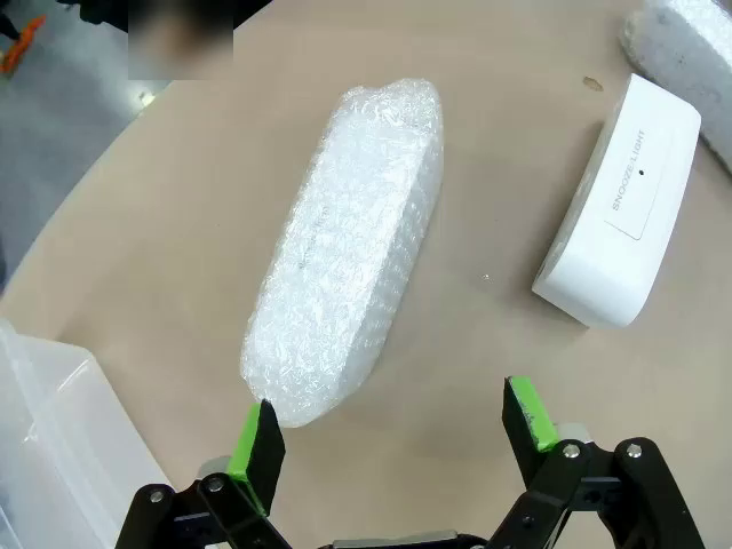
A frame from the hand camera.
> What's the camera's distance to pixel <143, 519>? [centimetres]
7.6
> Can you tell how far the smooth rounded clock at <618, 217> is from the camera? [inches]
6.4
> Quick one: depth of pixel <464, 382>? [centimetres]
23.5
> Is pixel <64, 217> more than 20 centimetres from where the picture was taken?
yes
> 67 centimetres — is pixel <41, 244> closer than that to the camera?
yes
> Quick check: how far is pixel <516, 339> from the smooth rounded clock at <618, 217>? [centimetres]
9.7
